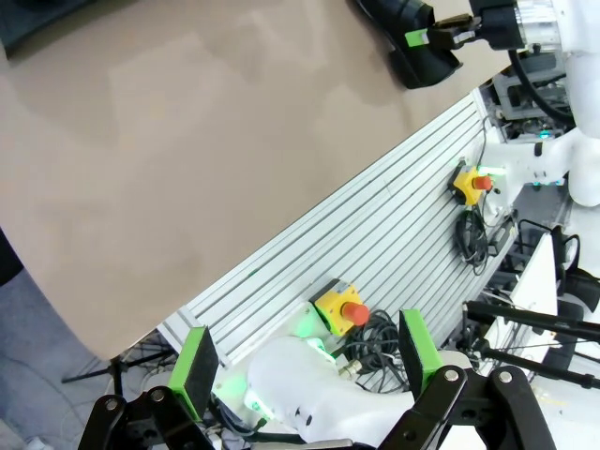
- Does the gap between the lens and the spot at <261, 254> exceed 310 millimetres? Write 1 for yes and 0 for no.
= 1
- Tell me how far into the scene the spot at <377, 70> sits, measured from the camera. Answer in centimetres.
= 50.7
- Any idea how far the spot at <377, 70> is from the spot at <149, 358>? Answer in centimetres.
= 106.6
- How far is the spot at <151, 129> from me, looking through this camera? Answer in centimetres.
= 34.4
